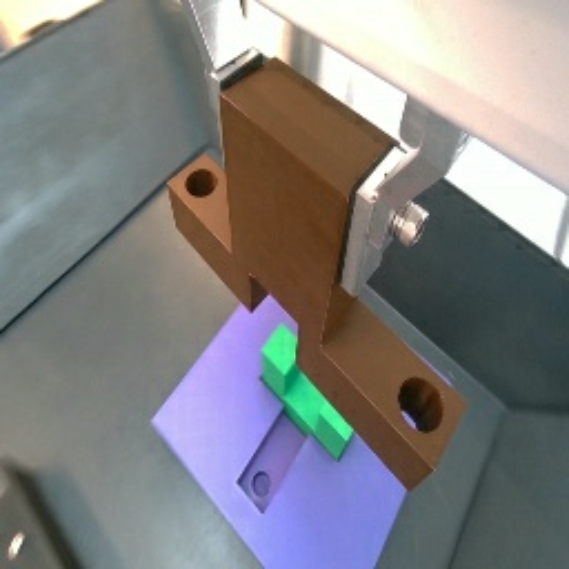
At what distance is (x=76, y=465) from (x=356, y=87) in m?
0.51

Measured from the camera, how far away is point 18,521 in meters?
0.36

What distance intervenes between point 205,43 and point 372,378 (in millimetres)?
122

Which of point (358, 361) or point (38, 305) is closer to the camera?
point (358, 361)

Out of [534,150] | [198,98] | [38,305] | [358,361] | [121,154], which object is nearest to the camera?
[534,150]

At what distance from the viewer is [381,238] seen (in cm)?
11.1

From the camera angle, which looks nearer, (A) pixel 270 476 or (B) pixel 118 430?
(A) pixel 270 476

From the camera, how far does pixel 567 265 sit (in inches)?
13.19

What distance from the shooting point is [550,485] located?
0.34 m

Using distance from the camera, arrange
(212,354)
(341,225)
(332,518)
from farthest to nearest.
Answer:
(212,354), (332,518), (341,225)

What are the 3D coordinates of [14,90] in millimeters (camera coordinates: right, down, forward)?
(-340, -188, 443)

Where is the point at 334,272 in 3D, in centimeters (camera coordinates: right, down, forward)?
(2.0, -0.3, 12.5)

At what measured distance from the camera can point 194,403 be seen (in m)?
0.36

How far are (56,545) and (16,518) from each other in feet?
0.22

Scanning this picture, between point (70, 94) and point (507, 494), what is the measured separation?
65.3 centimetres

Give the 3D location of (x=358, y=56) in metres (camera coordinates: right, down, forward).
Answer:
(0.018, -0.038, 0.076)

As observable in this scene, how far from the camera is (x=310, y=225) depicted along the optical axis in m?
0.12

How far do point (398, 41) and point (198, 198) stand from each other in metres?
0.15

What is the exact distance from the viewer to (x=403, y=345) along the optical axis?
16.2cm

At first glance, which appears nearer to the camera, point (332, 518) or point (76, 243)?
point (332, 518)

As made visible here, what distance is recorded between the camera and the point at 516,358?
390mm

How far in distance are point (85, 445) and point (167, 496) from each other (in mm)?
108

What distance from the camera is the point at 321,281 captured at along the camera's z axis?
0.13 metres
